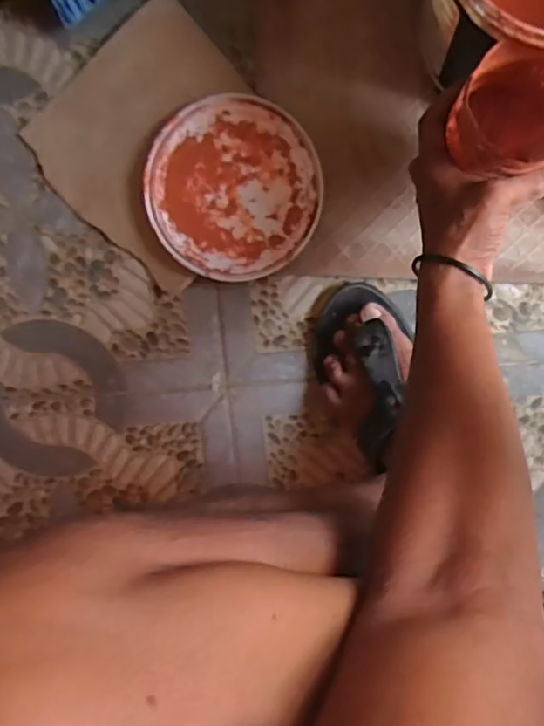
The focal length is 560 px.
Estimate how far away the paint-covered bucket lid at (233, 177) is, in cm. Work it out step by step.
Endpoints: (232, 93), (232, 283)
Real size ≈ 19.1 cm
Size in pixels = 283 - 93 = 190 px
Depth = focal length × real size / size in pixels = 560 × 19.1 / 190 = 56.3 cm
